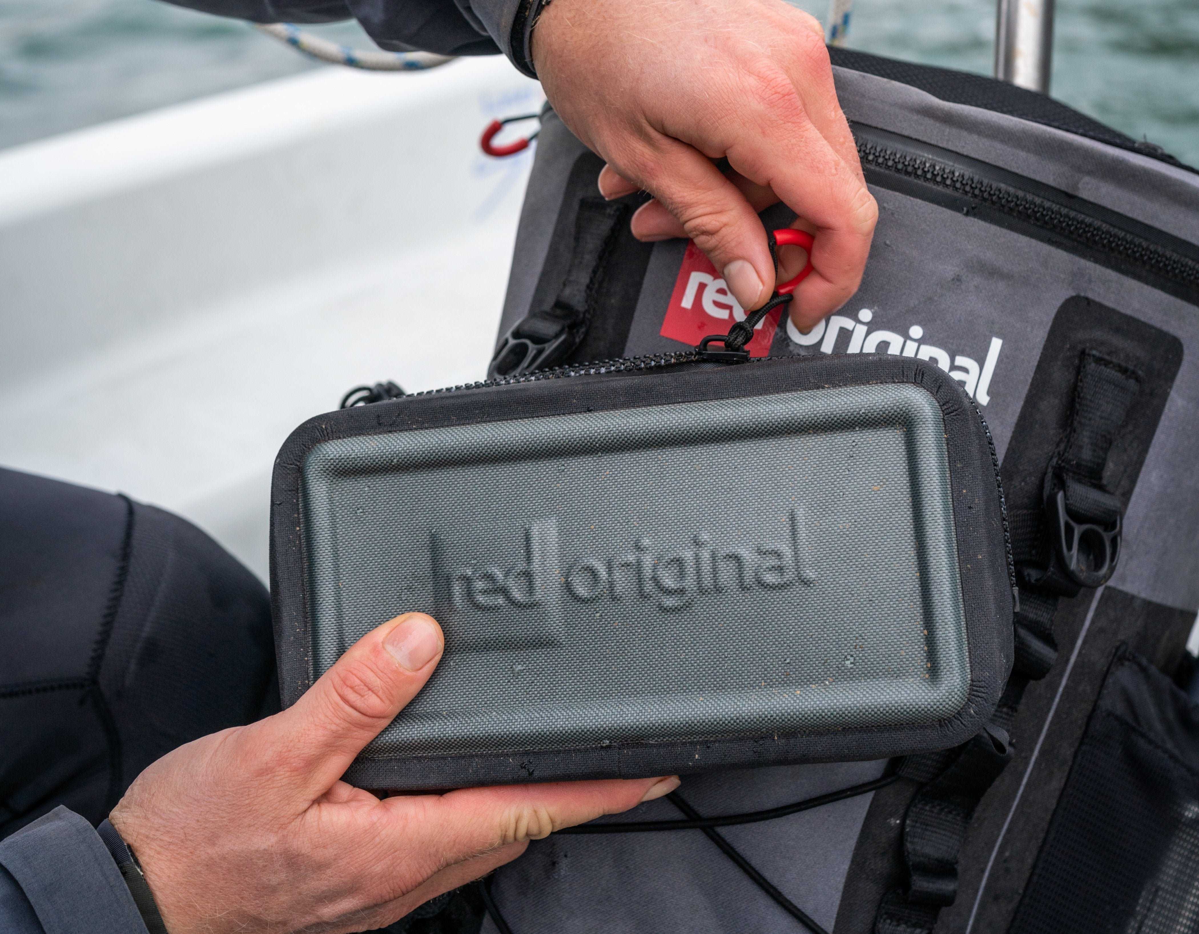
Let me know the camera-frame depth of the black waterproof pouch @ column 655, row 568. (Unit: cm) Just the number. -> 38.2
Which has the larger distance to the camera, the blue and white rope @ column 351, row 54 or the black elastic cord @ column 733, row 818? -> blue and white rope
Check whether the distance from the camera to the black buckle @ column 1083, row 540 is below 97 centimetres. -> yes
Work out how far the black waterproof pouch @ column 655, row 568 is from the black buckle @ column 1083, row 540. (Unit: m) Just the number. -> 0.147
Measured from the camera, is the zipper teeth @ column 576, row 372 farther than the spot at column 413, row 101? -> no
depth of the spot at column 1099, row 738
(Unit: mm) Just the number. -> 450
